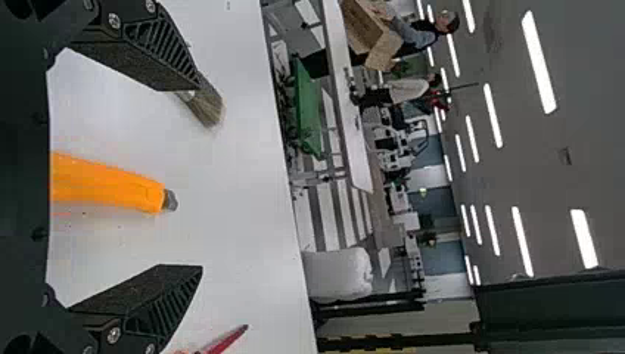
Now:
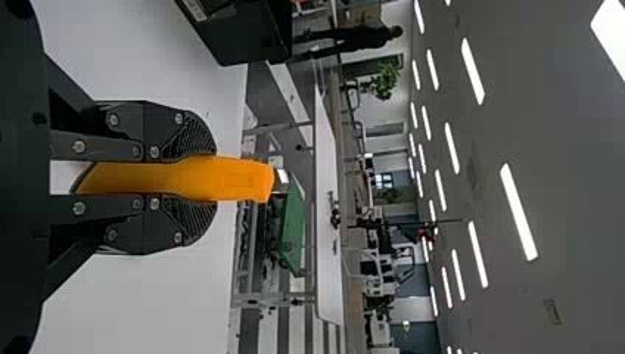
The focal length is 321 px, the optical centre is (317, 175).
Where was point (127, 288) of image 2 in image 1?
[210, 156]
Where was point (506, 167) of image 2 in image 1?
[529, 15]
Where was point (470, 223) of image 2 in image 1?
[486, 86]
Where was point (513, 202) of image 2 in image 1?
[534, 55]
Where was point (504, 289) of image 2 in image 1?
[520, 146]
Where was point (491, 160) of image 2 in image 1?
[512, 9]
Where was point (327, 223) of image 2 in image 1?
[347, 100]
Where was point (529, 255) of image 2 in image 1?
[547, 108]
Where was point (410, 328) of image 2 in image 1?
[426, 194]
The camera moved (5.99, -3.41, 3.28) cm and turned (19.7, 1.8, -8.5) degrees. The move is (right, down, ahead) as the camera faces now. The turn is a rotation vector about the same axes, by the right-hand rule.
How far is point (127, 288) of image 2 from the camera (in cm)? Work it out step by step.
In image 1: (210, 156)
Lens distortion: small
Without the rotation = (210, 156) rotated by (-19.7, -1.8, 8.5) degrees = (191, 251)
Disparity in x = 191 - 127 = 64 px
Pixels from centre = 191 - 317 = -126 px
Depth = (focal length * move right - pixels from centre * move ahead) / disparity = (321 * 5.99 - (-126) * 3.28) / 64 = (1922.79 - (-413.28)) / 64 = 2336.07 / 64 = 36.5 cm
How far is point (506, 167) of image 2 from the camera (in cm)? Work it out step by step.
In image 1: (529, 15)
Lens distortion: small
Without the rotation = (529, 15) rotated by (-19.7, -1.8, 8.5) degrees = (509, 166)
Disparity in x = 509 - 506 = 3 px, too small to triangulate
Estimated depth ~ 427.2 cm
